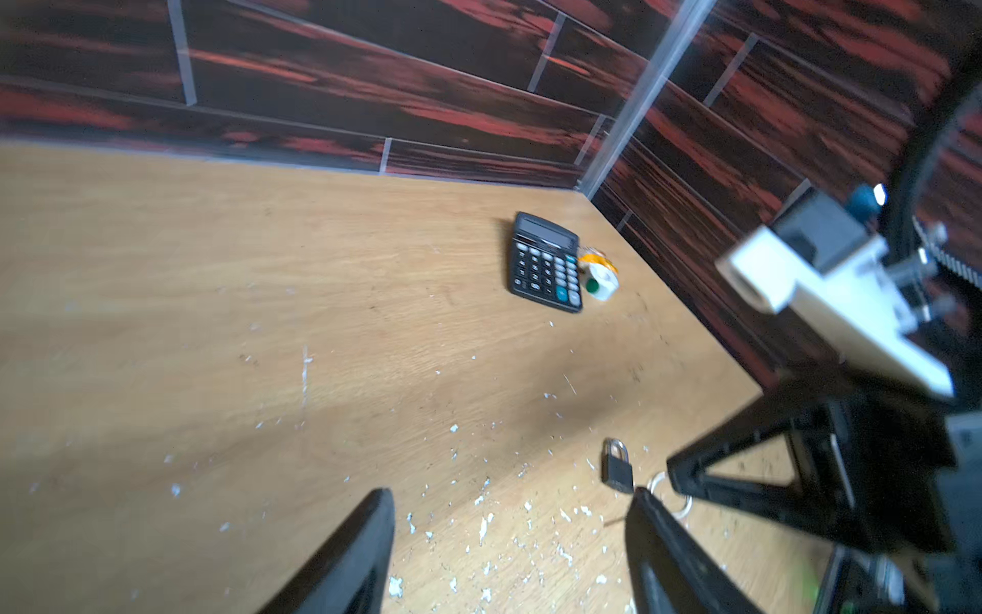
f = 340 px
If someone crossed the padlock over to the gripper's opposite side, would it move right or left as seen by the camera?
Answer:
Left
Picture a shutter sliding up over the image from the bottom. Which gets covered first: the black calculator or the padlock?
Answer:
The padlock
